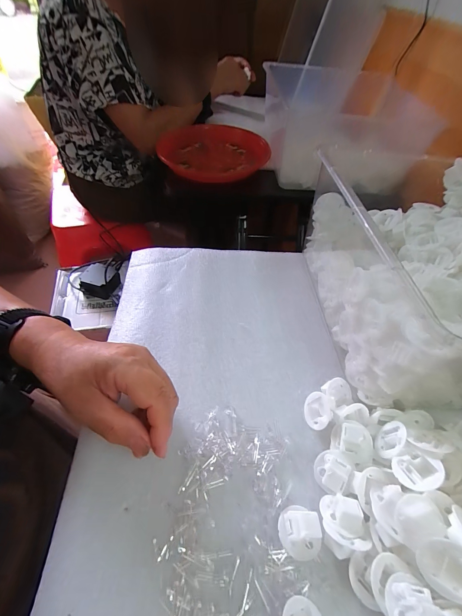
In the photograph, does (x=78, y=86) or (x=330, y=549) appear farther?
(x=78, y=86)

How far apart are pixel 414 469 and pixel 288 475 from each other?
3.81 inches

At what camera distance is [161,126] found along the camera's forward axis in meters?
0.677

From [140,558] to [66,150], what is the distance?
87.3cm

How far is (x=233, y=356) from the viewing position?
319 millimetres

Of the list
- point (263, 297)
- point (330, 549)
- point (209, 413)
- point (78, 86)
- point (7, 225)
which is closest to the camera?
point (330, 549)

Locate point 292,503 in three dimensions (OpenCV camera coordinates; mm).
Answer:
(49, 157, 232)

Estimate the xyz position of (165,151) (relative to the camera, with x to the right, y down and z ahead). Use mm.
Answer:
(-151, -363, 673)

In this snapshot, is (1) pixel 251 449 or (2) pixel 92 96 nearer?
(1) pixel 251 449

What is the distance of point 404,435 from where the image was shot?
0.777 feet

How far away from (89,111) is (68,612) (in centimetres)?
82.3

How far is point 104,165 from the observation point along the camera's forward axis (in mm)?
771

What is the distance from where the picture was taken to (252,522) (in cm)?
22.1

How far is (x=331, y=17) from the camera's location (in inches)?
23.41

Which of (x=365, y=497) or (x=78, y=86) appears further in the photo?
(x=78, y=86)

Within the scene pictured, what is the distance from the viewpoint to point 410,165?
558 millimetres

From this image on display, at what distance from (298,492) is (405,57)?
2.734 feet

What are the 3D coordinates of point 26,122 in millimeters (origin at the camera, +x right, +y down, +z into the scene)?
(-870, -789, 1237)

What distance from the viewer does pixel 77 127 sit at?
0.712 metres

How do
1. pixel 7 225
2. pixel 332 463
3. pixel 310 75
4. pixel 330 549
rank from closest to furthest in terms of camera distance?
pixel 330 549
pixel 332 463
pixel 310 75
pixel 7 225

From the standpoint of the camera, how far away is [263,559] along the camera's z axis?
0.680ft

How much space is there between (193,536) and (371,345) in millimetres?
207
